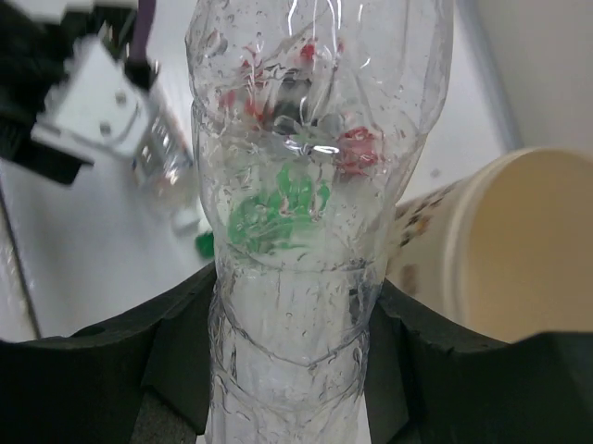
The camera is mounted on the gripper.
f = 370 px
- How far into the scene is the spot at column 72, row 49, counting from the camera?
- 234 mm
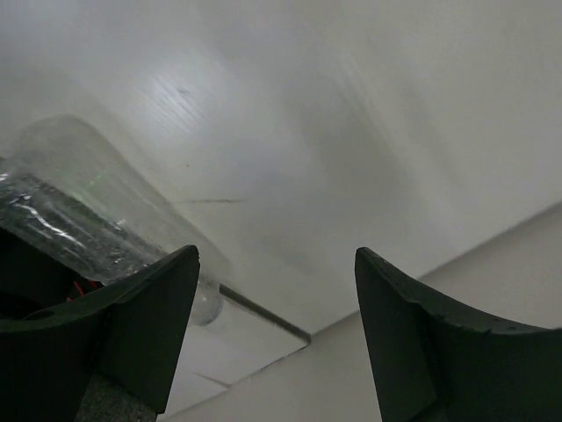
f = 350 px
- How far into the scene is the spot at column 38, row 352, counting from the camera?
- 55 mm
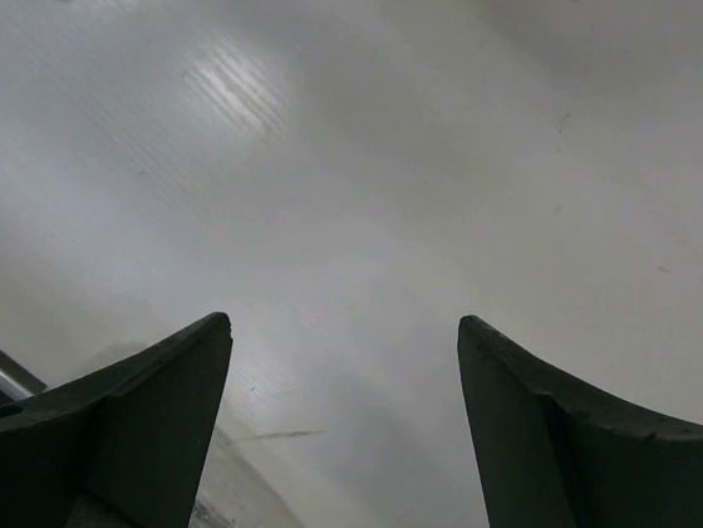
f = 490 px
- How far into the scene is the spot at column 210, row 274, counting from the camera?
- 301 mm
